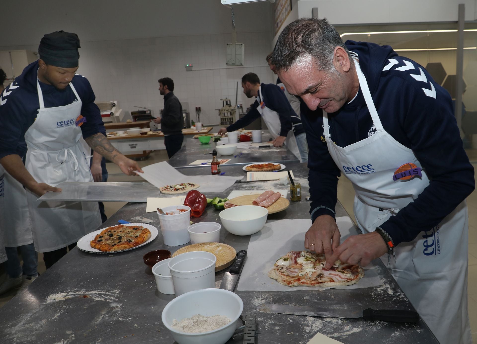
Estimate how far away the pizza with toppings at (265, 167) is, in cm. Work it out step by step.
Edge pixels: (244, 167), (281, 166)
Actual size ~ 28.6 cm
Size in the image = sqrt((281 - 244)**2 + (167 - 166)**2) = 37 px
Focal length ~ 350 px
Depth = focal length * actual size / size in the image = 350 * 28.6 / 37 = 270.5 cm
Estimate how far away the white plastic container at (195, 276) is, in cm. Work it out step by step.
Edge pixels: (167, 265), (215, 265)
Actual size ~ 13.9 cm
Size in the image = 215 - 167 = 48 px
Depth = focal length * actual size / size in the image = 350 * 13.9 / 48 = 101.4 cm
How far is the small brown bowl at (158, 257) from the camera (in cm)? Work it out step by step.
Edge pixels: (145, 264), (168, 250)
Actual size ~ 10.0 cm
Size in the image = sqrt((168 - 145)**2 + (264 - 250)**2) = 27 px
Depth = focal length * actual size / size in the image = 350 * 10.0 / 27 = 129.6 cm
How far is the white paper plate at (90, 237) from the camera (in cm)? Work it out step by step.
Edge pixels: (76, 245), (157, 230)
Actual size ~ 36.0 cm
Size in the image = sqrt((157 - 76)**2 + (245 - 230)**2) = 82 px
Depth = focal length * actual size / size in the image = 350 * 36.0 / 82 = 153.7 cm
